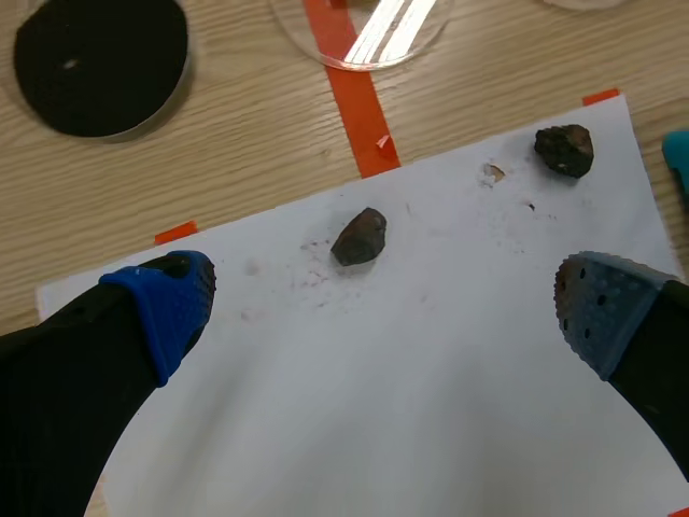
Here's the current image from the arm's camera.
**Question:** Q: distance between the white sheet at (431,409) and pixel (369,235) in inches?
**Answer:** 3.5

**Question:** the depth at the white sheet at (431,409) in inches?
**Answer:** 8.0

**Question:** Could you check if pixel (320,413) is closer to the camera than 20 inches? (Y/N)
**Answer:** Y

**Question:** Can you estimate how far pixel (638,242) is from pixel (283,461) in inches?
**Answer:** 8.0

**Question:** Find the distance between pixel (305,106) and pixel (290,393). Give it in inches.
**Answer:** 5.4

**Question:** How much distance separates the camera from pixel (305,106) in inches?
**Answer:** 8.0

**Question:** Would you say pixel (638,242) sits under 5 inches away from the camera? (Y/N)
**Answer:** N

**Question:** Checking: how far is pixel (283,461) from my camera right now in inches?
**Answer:** 7.9

